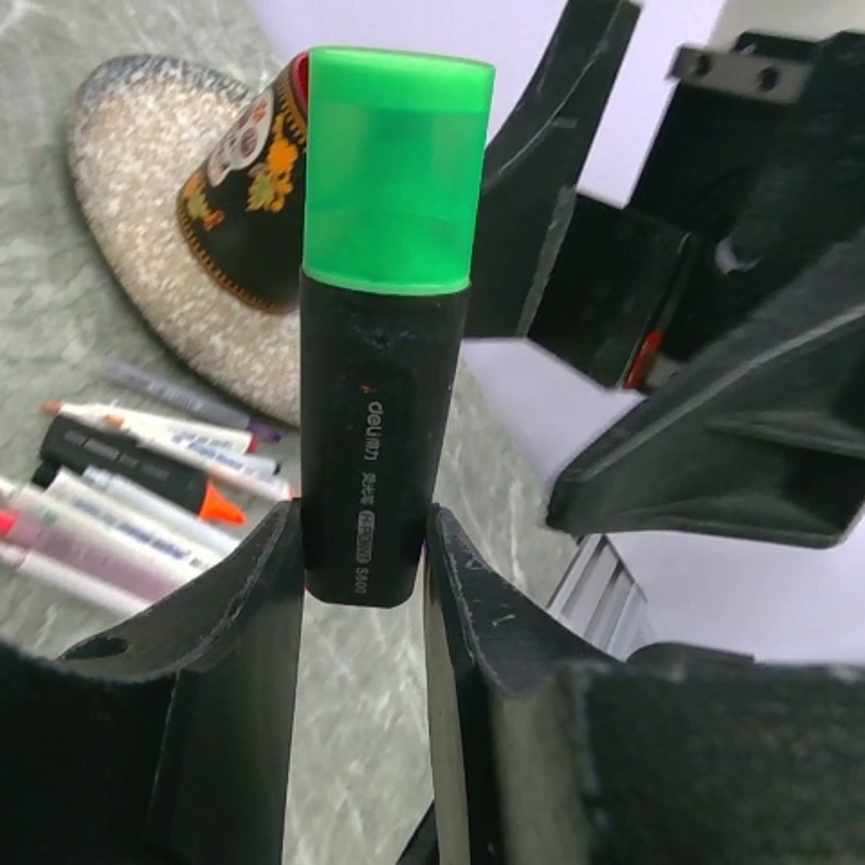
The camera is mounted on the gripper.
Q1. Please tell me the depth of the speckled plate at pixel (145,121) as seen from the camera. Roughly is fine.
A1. 43 cm.

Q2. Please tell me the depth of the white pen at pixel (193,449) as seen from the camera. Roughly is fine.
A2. 34 cm.

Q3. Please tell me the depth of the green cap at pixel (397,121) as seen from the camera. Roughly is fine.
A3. 9 cm.

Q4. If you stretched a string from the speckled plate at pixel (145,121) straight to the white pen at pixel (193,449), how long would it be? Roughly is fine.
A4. 23 cm.

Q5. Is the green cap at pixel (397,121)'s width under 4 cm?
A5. Yes.

